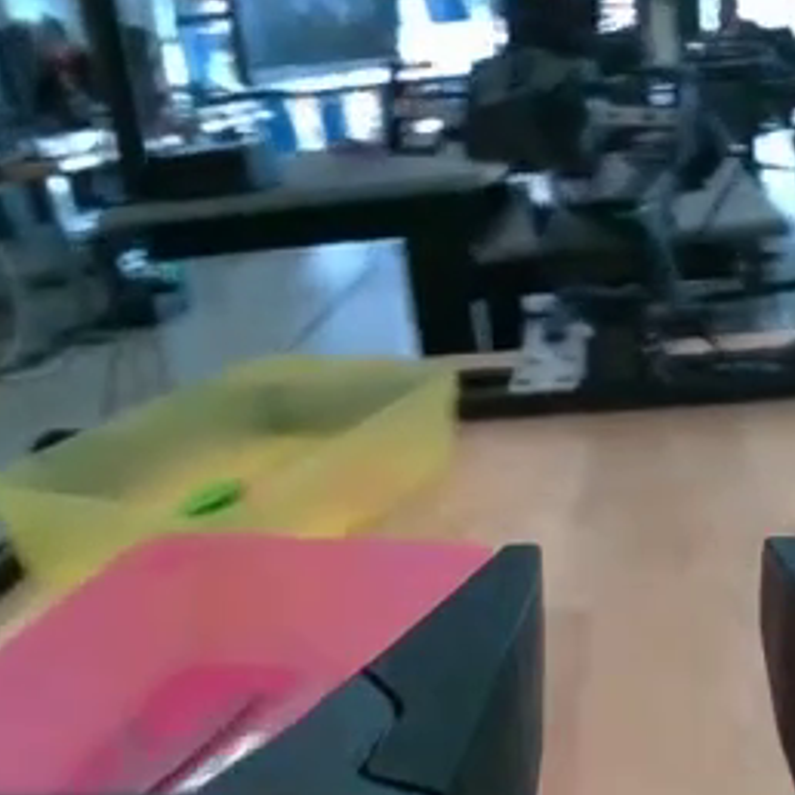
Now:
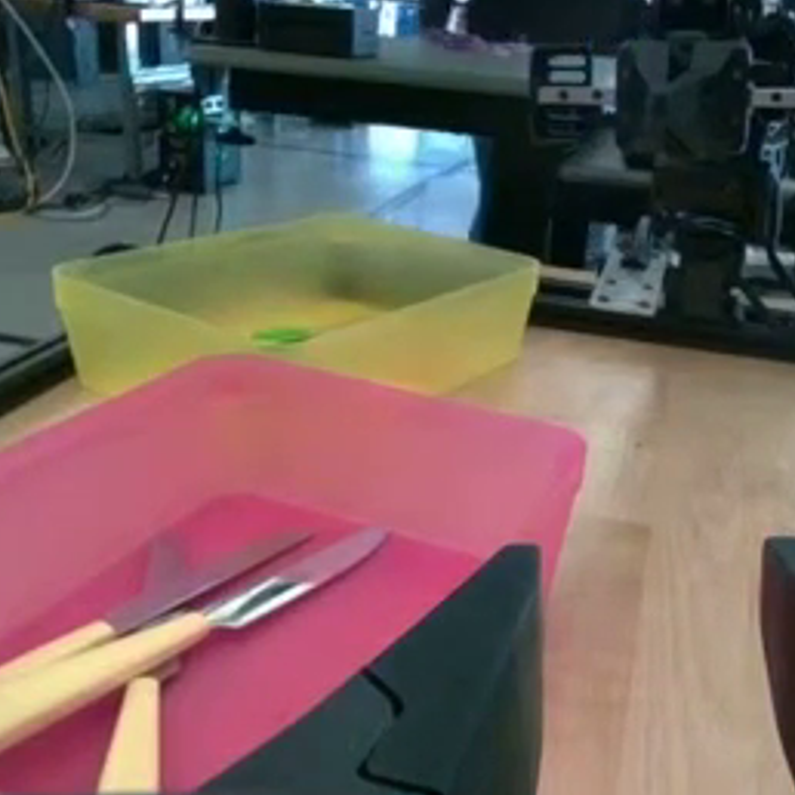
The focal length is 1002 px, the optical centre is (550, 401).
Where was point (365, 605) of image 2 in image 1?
hidden
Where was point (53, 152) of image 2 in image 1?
[4, 316]
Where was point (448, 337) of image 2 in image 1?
[377, 459]
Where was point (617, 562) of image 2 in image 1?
[562, 654]
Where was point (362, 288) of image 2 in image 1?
[297, 419]
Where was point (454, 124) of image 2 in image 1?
[366, 232]
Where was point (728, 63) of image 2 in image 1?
moved
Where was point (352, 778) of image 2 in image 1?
on the gripper
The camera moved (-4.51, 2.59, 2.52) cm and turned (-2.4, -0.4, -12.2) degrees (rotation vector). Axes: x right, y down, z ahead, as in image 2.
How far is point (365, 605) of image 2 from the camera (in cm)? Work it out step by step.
In image 1: hidden, so can't triangulate
Depth: about 40.3 cm
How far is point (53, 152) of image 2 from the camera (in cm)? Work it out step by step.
In image 1: (4, 316)
Lens distortion: small
Without the rotation = (4, 316) rotated by (2.4, 0.4, 12.2) degrees = (44, 161)
Disparity in x = 44 - 53 = -9 px, too small to triangulate
Depth: about 402.9 cm
